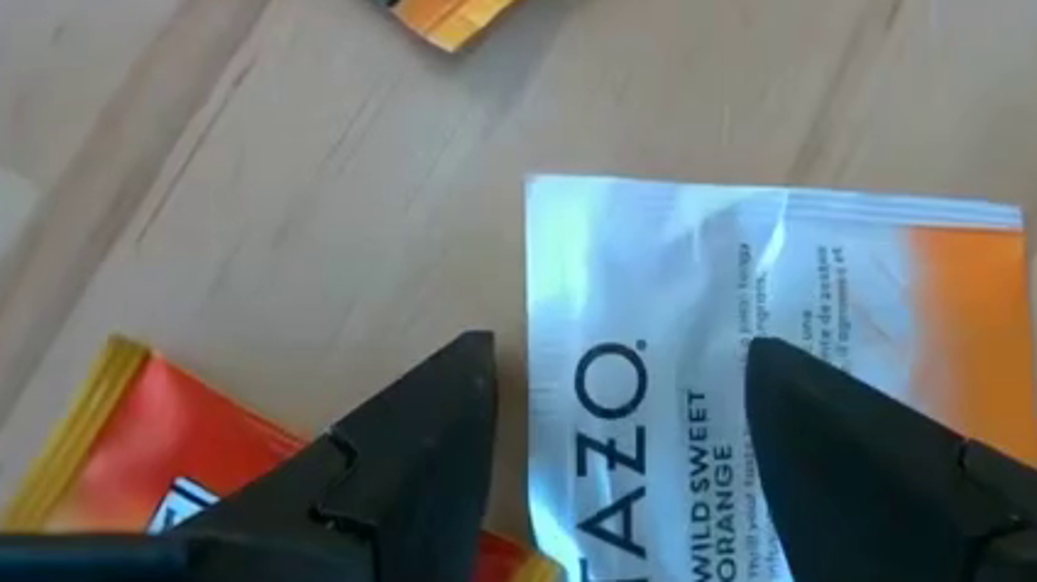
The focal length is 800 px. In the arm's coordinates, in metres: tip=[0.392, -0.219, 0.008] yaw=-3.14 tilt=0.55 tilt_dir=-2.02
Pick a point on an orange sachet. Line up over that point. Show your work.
Orange sachet: pixel (143, 465)
Going straight down, the gripper lands at: (635, 376)
Gap right in the image ≈ -0.061 m
Gap up in the image ≈ -0.009 m
Image right, in the arm's axes = (cos(yaw), sin(yaw)) = (cos(-3.14), sin(-3.14)) = (-1.000, -0.002)
Image up, in the arm's axes = (-sin(yaw), cos(yaw)) = (0.002, -1.000)
Move = gap right × image right + gap up × image up = -0.061 × (-1.000, -0.002) + (-0.009) × (0.002, -1.000) = (0.061, 0.009) m
Goal = tip + move = (0.392, -0.219) + (0.061, 0.009) = (0.453, -0.210) m
Length of the move = √(0.061² + 0.009²) = 0.062 m
Lined up before the move (within 0.02 m)? 0.062 ≥ 0.02, so no
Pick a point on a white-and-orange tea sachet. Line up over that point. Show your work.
White-and-orange tea sachet: pixel (847, 306)
Going straight down, the gripper lands at: (635, 376)
Gap right in the image ≈ 0.030 m
Gap up in the image ≈ 0.010 m
Image right, in the arm's axes = (cos(yaw), sin(yaw)) = (cos(-3.14), sin(-3.14)) = (-1.000, -0.002)
Image up, in the arm's axes = (-sin(yaw), cos(yaw)) = (0.002, -1.000)
Move = gap right × image right + gap up × image up = 0.030 × (-1.000, -0.002) + 0.010 × (0.002, -1.000) = (-0.030, -0.010) m
Goal = tip + move = (0.392, -0.219) + (-0.030, -0.010) = (0.362, -0.229) m
Length of the move = √((-0.030)² + (-0.010)²) = 0.032 m
Lined up before the move (within 0.02 m)? 0.032 ≥ 0.02, so no
